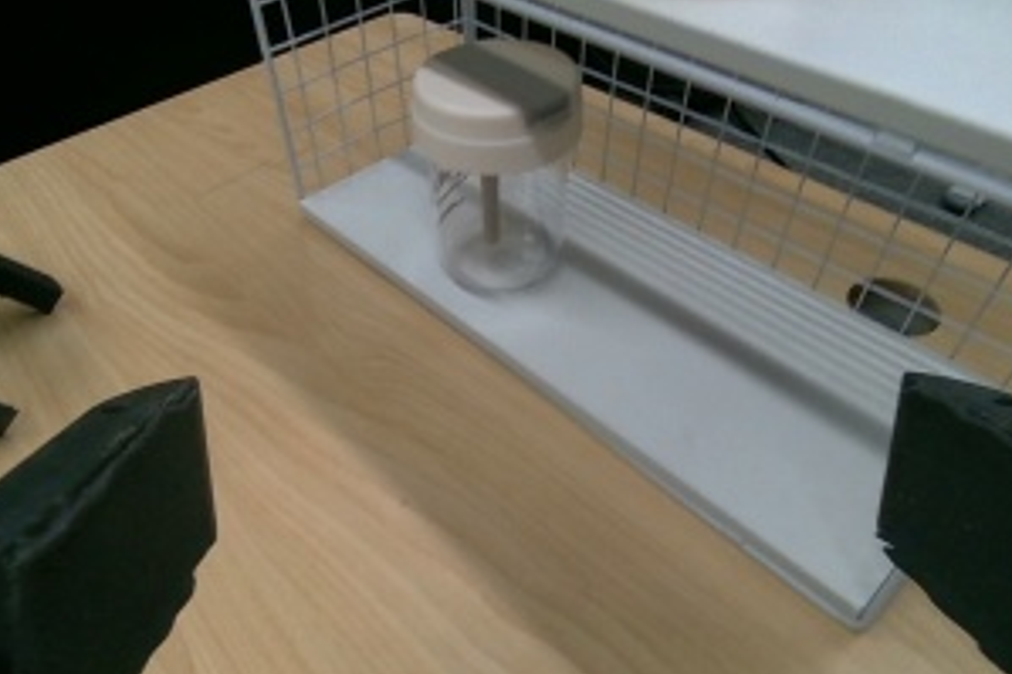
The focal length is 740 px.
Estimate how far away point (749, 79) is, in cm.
20.9
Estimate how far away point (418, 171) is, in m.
0.501
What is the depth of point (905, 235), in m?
0.458
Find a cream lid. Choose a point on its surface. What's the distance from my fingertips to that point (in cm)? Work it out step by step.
Where the fingertips would meet: at (537, 391), depth ~ 11.2 cm
Cream lid: at (492, 86), depth ~ 33.5 cm
Forward = object depth - fingertip depth = 33.5 - 11.2 = 22.3 cm
Right of the fingertips ~ -0.3 cm
Down from the fingertips ~ -12.6 cm
Total distance = sqrt(forward**2 + right**2 + down**2) = sqrt(22.3**2 + (-0.3)**2 + (-12.6)**2) = 25.6 cm
